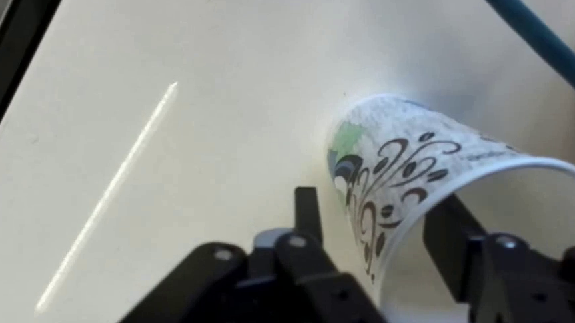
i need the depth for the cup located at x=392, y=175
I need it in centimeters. 18.2 cm.
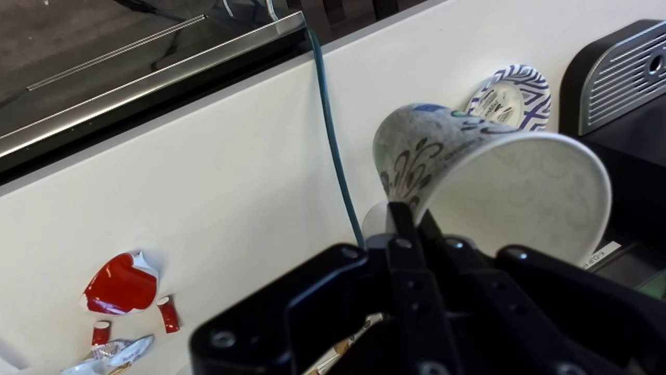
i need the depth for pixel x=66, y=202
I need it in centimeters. 41.2 cm.
